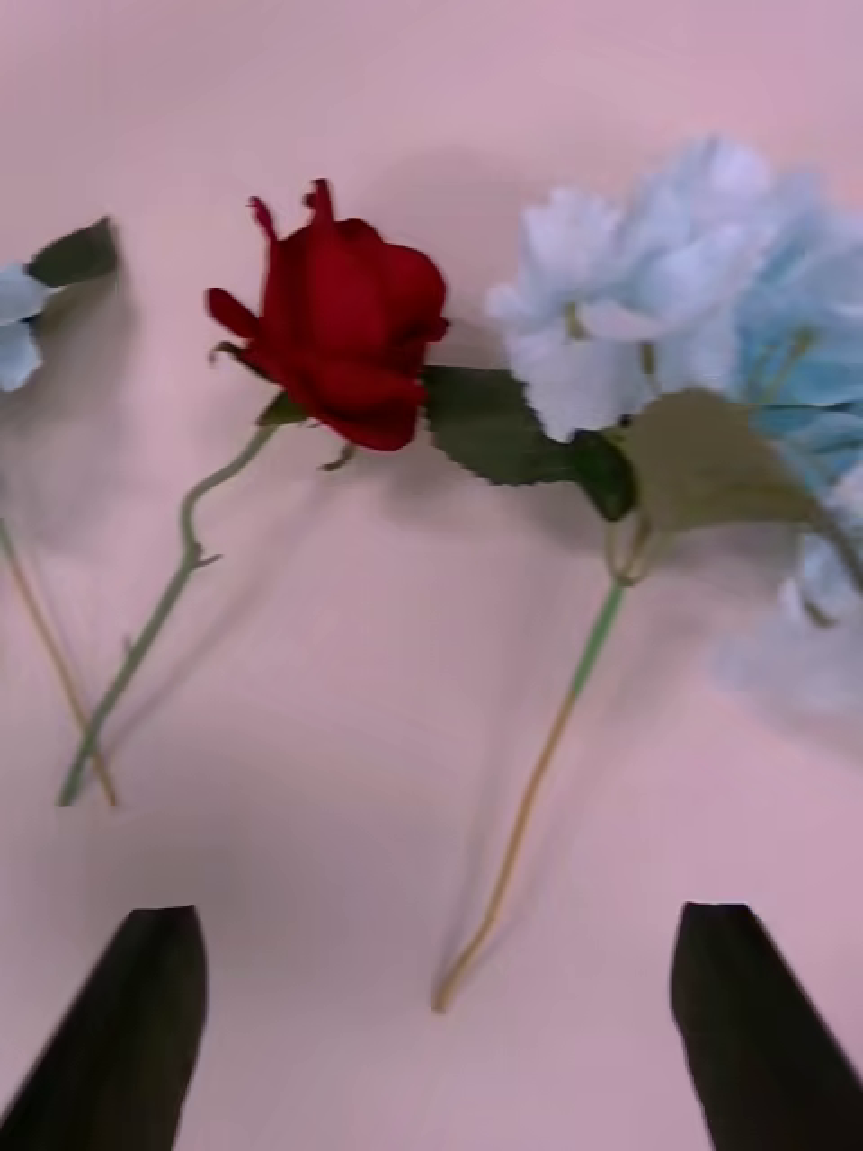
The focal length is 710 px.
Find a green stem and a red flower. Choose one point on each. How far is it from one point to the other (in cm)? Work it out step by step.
Green stem: pixel (193, 553), depth ≈ 32.3 cm
Red flower: pixel (346, 326), depth ≈ 22.7 cm
Offset across the image ≈ 10.6 cm
Depth offset = 32.3 - 22.7 = 9.6 cm
Distance = sqrt(offset across the image^2 + depth offset^2) = sqrt(10.6^2 + 9.6^2) = 14.3 cm
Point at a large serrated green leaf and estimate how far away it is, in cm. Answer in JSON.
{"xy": [88, 254], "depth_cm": 32.2}
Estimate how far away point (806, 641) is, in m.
0.241
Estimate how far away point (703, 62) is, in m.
0.243
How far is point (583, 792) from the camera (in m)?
0.269
